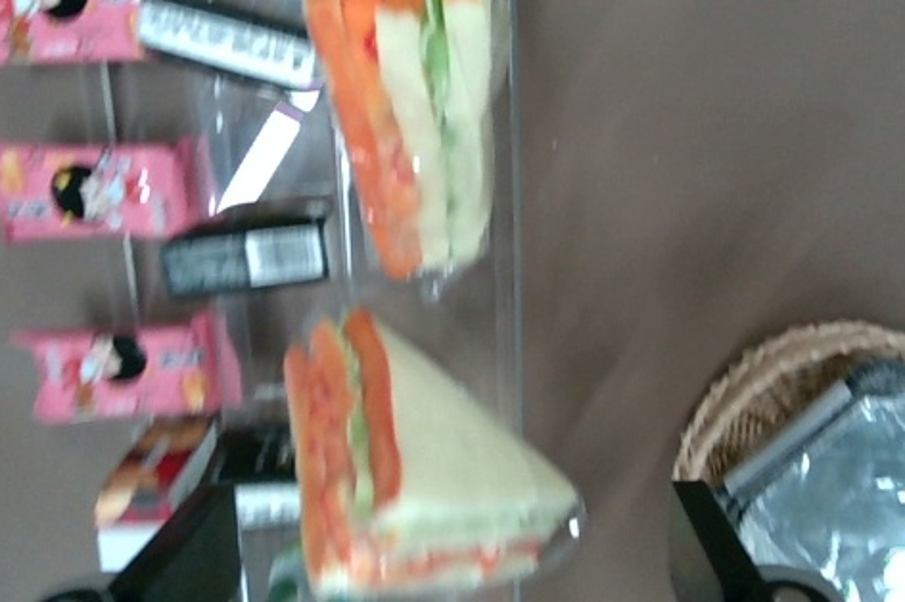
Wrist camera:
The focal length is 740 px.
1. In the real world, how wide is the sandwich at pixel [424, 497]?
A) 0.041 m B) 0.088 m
B
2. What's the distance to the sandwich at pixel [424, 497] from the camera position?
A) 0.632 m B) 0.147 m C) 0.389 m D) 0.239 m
D
